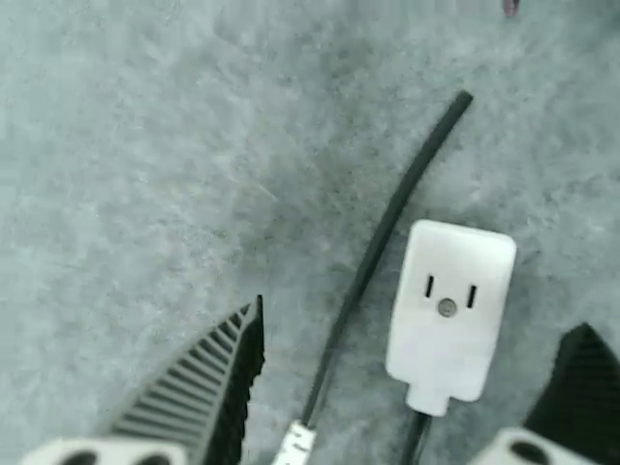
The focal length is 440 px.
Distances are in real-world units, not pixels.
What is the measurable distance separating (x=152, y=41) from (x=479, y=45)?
0.14 m

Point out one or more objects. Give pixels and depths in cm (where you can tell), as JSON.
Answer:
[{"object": "black cable", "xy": [387, 233]}, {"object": "white outlet socket", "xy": [448, 310], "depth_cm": 13.1}]

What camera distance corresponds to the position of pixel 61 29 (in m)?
0.23

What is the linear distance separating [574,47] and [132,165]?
0.18 metres

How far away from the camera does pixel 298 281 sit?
0.551 ft

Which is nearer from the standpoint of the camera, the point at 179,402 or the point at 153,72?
the point at 179,402

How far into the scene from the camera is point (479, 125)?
15.0cm

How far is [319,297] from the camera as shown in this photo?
0.539 feet

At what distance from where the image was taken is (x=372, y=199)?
16.1 centimetres

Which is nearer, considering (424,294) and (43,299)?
(424,294)

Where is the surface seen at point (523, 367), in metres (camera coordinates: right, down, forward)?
(0.068, 0.042, 0.139)

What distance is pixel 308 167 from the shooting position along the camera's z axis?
171 millimetres

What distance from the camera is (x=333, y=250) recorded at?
16.4 centimetres

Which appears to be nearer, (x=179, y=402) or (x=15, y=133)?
(x=179, y=402)

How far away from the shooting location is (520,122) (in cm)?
14.5

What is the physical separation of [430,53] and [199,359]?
0.13 m

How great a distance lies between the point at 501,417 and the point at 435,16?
139mm

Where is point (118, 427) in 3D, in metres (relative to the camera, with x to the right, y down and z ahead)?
(-0.033, 0.034, 0.077)
